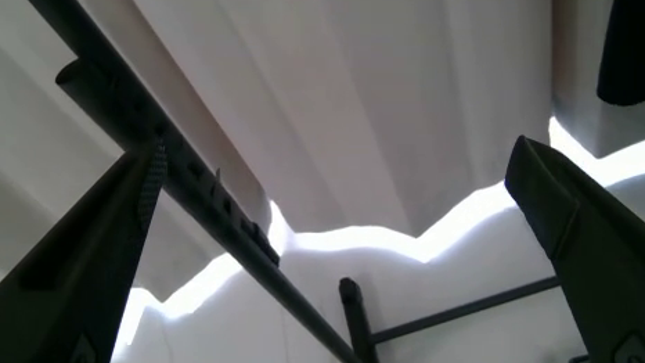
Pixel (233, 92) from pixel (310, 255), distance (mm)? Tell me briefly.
It comes to 439mm.

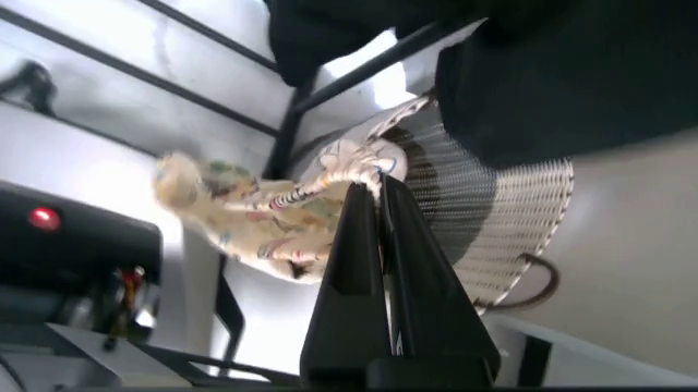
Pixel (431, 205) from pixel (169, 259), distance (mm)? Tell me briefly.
It comes to 608mm.

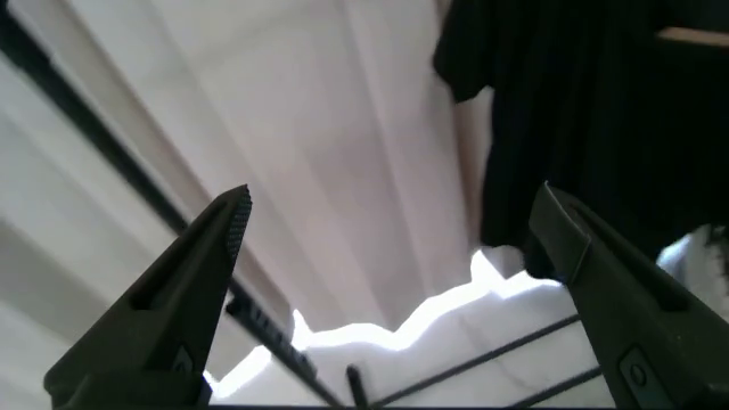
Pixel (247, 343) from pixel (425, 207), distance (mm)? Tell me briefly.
It comes to 686mm.

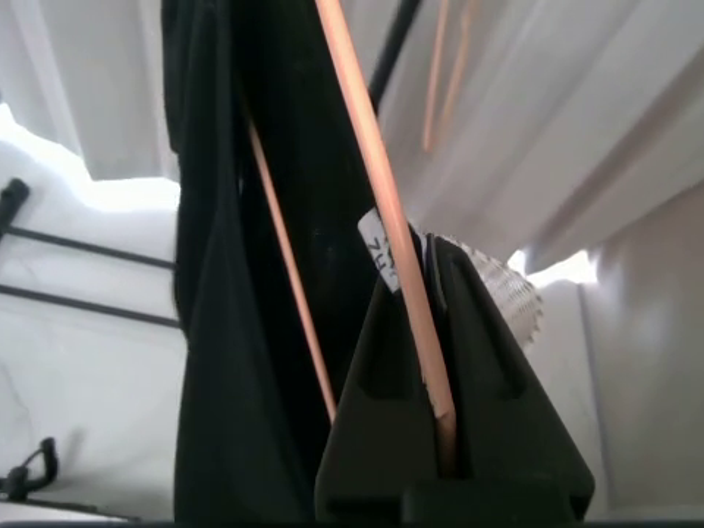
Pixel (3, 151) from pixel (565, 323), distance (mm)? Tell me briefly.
It comes to 1593mm.

